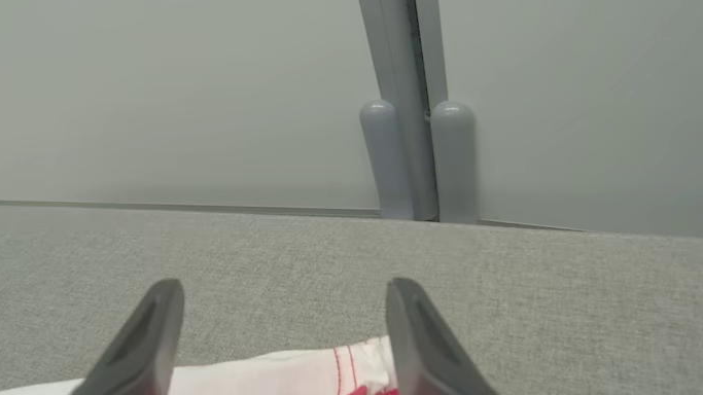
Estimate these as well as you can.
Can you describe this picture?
Two gripper fingers are near a white cloth with red markings on a grey textured surface, with pale panels and rounded grey hinge-like parts behind.
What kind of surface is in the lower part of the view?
A grey, fabric-like surface
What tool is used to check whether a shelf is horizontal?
A spirit level
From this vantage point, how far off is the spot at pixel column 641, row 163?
50.5 centimeters
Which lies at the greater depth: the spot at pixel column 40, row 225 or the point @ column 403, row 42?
the point @ column 403, row 42
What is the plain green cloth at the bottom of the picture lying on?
The cloth isn't plain green; it is white with red markings, and it is on a grey surface.
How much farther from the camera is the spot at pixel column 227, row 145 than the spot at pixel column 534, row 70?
17.5 centimeters
